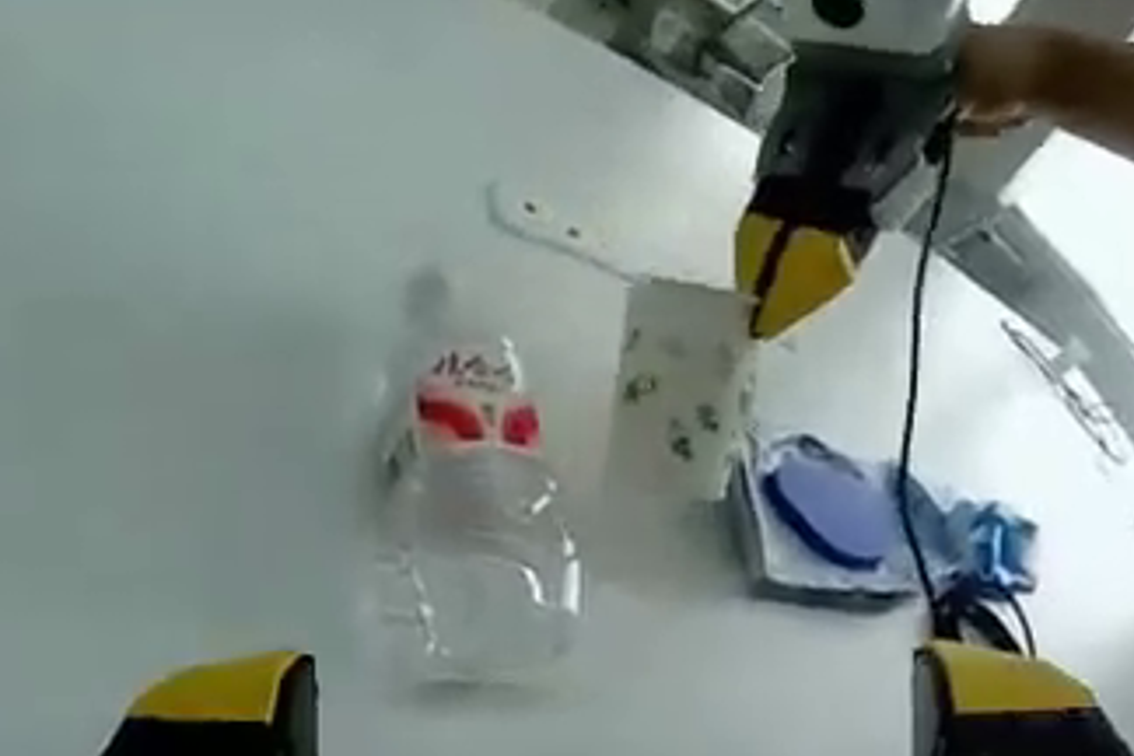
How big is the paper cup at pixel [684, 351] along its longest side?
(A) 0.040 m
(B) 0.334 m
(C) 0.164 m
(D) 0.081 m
(D)
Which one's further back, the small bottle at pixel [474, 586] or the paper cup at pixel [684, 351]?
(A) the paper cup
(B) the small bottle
(A)
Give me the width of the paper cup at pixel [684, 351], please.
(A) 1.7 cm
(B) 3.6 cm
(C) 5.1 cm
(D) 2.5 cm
(C)
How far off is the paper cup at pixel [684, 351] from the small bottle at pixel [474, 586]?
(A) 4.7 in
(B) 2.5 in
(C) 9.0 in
(A)
